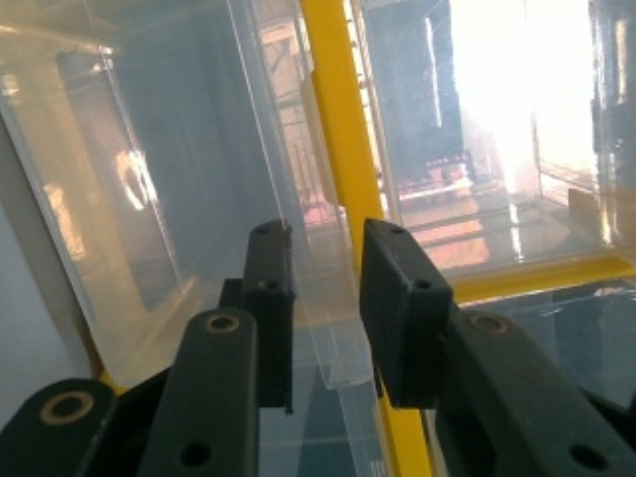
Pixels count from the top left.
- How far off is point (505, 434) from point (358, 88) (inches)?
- 3.7 in
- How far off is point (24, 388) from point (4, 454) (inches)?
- 4.1 in
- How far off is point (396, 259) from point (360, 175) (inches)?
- 1.7 in
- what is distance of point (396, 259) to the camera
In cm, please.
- 8.6 cm
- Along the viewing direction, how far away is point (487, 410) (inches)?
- 2.4 in
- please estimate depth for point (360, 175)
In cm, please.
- 12.3 cm
